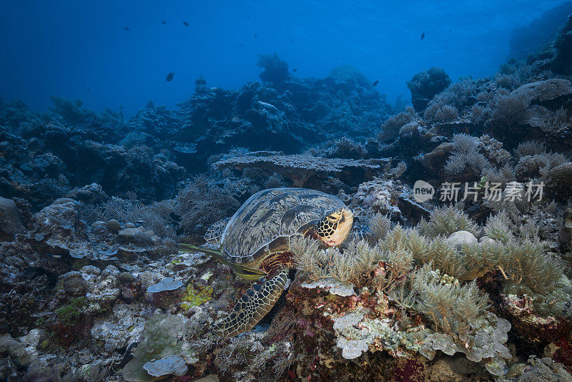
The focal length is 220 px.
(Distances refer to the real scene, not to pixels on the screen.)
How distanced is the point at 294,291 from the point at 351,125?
17.7 metres

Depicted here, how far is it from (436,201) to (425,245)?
403 cm

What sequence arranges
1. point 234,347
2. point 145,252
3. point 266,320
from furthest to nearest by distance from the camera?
point 145,252, point 266,320, point 234,347

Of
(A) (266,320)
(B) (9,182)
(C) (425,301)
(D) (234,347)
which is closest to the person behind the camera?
(C) (425,301)

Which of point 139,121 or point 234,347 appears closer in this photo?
point 234,347

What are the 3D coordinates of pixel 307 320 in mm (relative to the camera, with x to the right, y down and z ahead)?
(214, 1307, 2225)

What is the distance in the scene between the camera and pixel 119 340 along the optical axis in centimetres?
329

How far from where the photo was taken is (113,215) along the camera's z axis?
7.35m

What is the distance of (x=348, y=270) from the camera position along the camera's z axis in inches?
87.3

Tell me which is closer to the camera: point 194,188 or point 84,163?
point 194,188

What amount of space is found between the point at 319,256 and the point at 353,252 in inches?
16.8

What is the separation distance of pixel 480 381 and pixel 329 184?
236 inches

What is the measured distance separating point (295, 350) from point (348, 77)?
29.2 metres

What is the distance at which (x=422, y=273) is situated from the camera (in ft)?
6.37

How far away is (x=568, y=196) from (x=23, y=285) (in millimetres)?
8908

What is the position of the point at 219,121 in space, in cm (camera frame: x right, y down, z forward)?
(-434, -457, 1441)

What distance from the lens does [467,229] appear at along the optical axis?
10.1 feet

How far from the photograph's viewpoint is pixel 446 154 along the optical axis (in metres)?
5.64

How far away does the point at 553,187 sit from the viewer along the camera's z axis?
3.74m

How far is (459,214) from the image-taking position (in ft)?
10.7

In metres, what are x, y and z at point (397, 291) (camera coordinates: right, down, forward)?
(1.03, 0.92, 2.02)

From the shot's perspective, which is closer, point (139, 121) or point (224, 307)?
point (224, 307)

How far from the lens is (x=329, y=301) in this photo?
2146 millimetres
